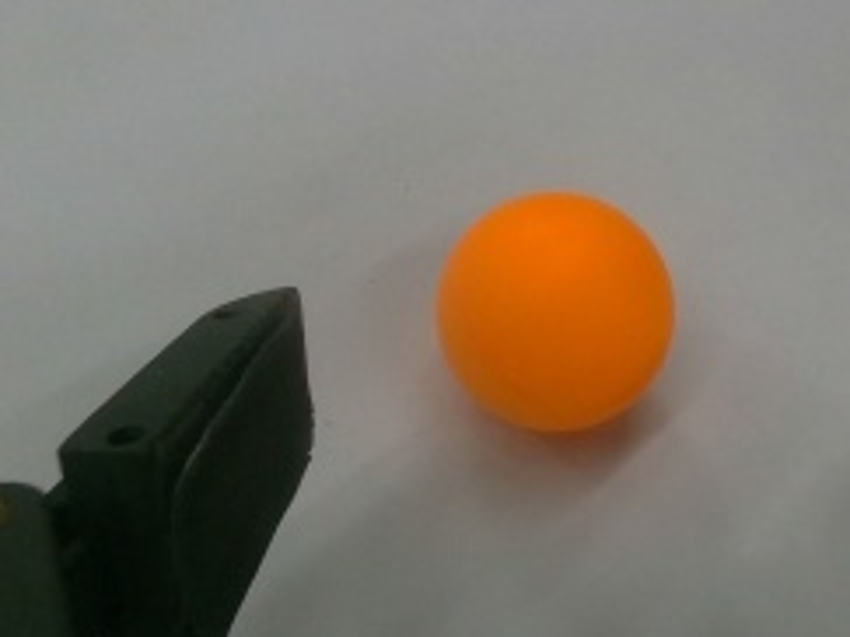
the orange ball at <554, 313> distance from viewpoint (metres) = 0.11
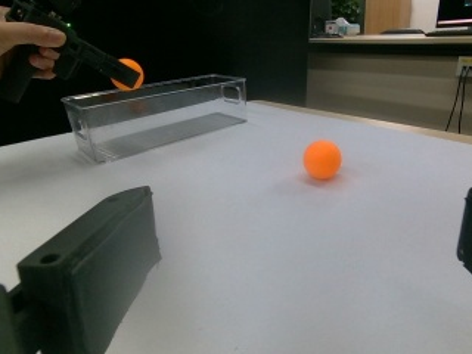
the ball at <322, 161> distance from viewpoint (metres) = 0.32
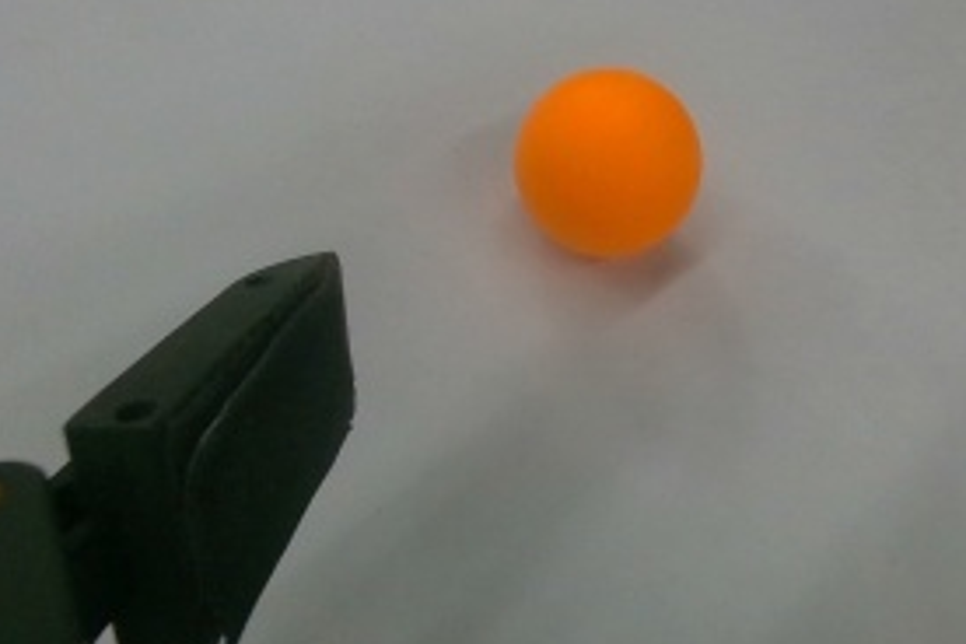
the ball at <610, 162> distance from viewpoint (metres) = 0.15
